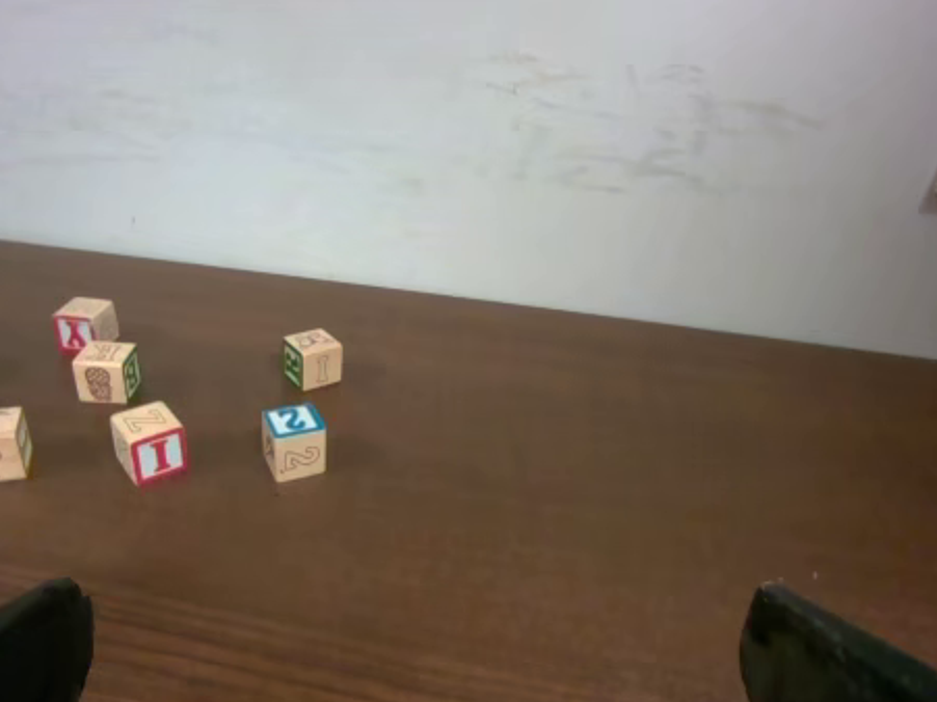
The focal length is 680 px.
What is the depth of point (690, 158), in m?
0.554
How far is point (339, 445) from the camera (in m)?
0.420
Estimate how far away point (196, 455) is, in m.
0.400
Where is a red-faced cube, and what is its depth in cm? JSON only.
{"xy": [150, 437], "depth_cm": 36.2}
